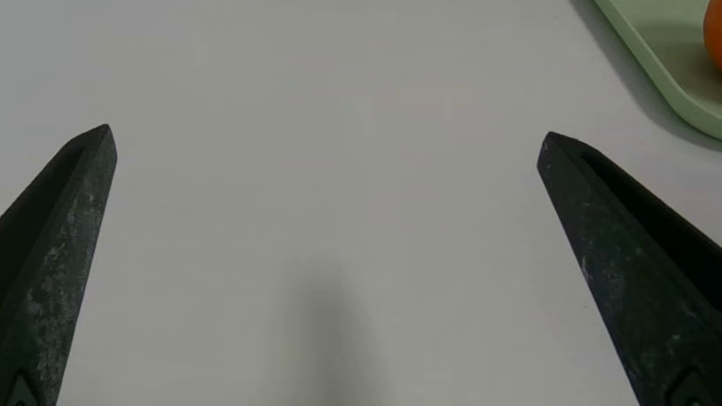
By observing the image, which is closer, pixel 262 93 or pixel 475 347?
pixel 475 347

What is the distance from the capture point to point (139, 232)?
20.9 centimetres

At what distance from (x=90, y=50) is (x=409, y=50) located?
0.554 feet

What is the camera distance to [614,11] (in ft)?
1.076

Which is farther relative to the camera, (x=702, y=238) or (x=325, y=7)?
(x=325, y=7)

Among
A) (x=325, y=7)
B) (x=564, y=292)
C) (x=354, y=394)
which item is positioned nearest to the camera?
(x=354, y=394)

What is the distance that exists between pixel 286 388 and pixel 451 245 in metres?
0.082

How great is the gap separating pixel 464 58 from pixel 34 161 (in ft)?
0.702

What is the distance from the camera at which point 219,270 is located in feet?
0.661

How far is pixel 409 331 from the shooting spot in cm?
19.5

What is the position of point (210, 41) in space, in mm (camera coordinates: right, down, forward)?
(-81, -87, 294)

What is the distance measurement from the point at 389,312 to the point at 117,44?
0.670 feet

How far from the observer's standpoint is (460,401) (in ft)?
0.596

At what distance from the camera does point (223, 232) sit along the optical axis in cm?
21.3

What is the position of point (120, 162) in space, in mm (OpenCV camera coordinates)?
(-102, -17, 231)

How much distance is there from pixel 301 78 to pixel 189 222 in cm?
10.2

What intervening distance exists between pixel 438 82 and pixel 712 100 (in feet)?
0.421

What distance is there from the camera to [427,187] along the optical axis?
239mm

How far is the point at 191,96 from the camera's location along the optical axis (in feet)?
0.863

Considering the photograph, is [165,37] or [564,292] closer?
[564,292]

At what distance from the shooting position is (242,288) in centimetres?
19.8

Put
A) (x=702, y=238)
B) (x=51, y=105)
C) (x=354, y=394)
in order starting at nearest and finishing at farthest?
(x=702, y=238) → (x=354, y=394) → (x=51, y=105)

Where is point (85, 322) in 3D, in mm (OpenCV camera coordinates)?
(-92, 40, 183)
